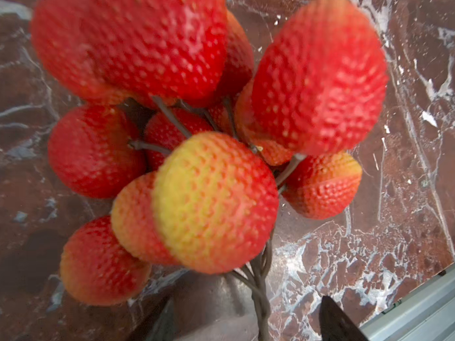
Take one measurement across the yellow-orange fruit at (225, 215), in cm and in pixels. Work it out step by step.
Physical size ≈ 3.3 cm
Opposite edges: (167, 157), (260, 250)
Size in the image = √((260 - 167)² + (250 - 157)²) = 132 px
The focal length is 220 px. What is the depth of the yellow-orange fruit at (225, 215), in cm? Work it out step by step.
Distance from the camera = focal length × physical size / size in the image = 220 × 3.3 / 132 = 5.5 cm
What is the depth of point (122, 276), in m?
0.091
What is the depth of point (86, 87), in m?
0.075
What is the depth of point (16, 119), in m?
0.108
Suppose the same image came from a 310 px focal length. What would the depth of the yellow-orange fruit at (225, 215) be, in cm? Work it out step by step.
Distance from the camera = focal length × physical size / size in the image = 310 × 3.3 / 132 = 7.8 cm
